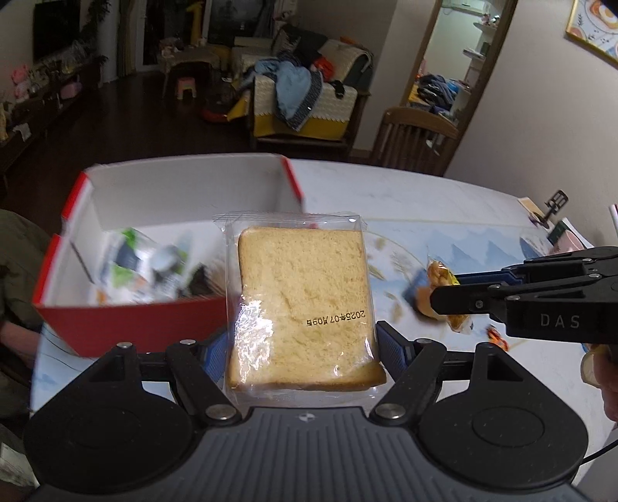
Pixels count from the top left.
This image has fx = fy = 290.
Prompt: How far should the jaws open to grab the bread slice at (305, 317)? (Unit: mm) No need to be exact. Say it as you would aloud.
Response: Sixty-seven millimetres

Prompt: How far is the red-edged white box at (172, 195) away from the bread slice at (305, 317)? (Unit: mm) No need to be exact. Say it as you would aloud.
Response: Three hundred fourteen millimetres

Prompt: Which is the more distant of the red-edged white box at (172, 195) and the bread slice at (305, 317)?
Response: The red-edged white box

